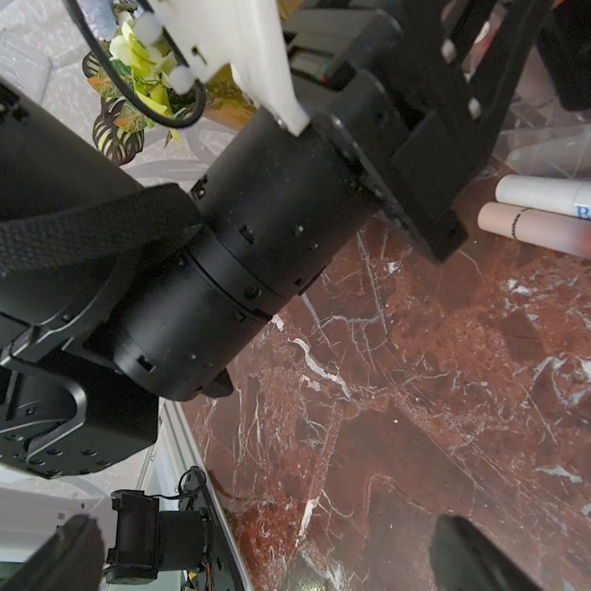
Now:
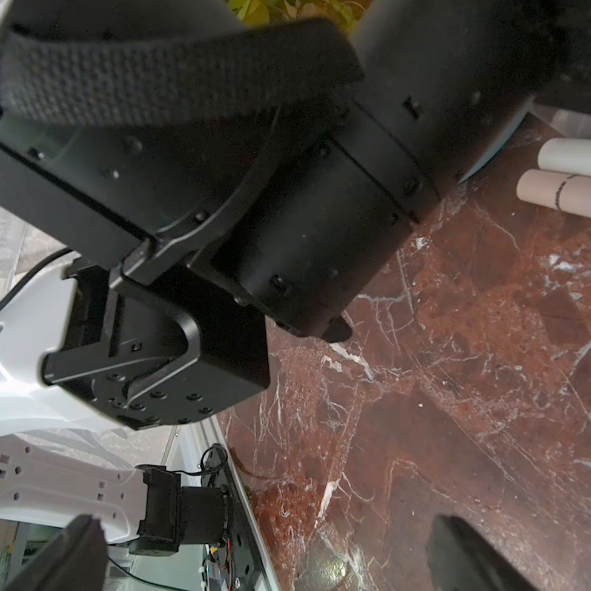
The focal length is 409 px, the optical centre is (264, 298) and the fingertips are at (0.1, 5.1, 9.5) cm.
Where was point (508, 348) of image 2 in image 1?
[474, 366]
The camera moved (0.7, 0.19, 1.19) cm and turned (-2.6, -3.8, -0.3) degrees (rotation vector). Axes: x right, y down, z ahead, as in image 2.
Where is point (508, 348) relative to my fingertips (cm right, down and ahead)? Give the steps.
In image 1: (474, 366)
Lens distortion: small
Corrected for the turn = (474, 366) rotated by (2.6, 3.8, 0.3) degrees = (508, 350)
Shift in y = 350 - 348 = 2 px, too small to triangulate
Depth ≈ 25.7 cm
Right of the camera = (x - centre x) × depth / focal length = (508 - 264) × 25.7 / 409 = 15.3 cm
Down from the camera = (y - centre y) × depth / focal length = (348 - 298) × 25.7 / 409 = 3.1 cm
Offset = (right, down, depth) - fingertips = (15.3, 3.1, 25.7) - (0.1, 5.1, 9.5) = (15.2, -2.0, 16.2) cm
If I closed now, would that point be between the fingertips? no
